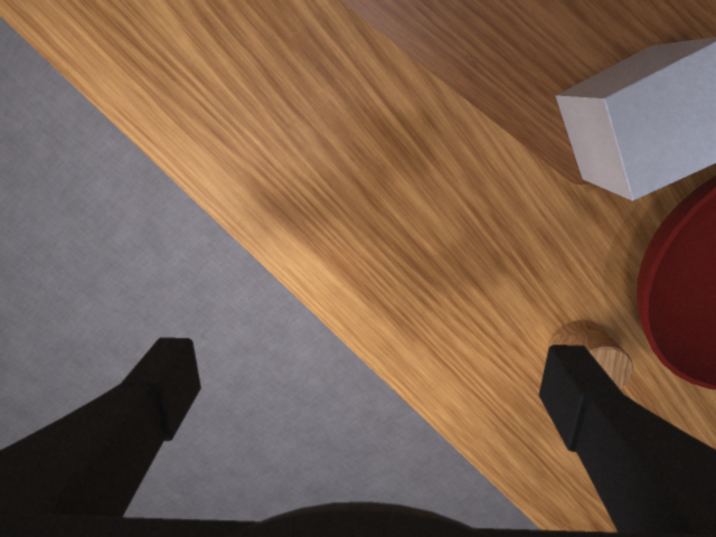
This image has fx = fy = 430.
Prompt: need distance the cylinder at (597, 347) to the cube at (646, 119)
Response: It's about 0.132 meters.

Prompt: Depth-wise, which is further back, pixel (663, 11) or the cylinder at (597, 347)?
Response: The cylinder at (597, 347) sits farther back.

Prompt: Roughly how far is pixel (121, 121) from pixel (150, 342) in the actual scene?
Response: The distance is about 0.936 meters.

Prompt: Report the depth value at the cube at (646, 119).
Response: About 0.185 meters from the camera.

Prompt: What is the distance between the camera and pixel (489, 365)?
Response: Around 0.298 meters.

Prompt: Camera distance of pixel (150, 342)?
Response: Around 1.049 meters.

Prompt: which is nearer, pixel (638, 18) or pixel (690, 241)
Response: I'd say pixel (638, 18).

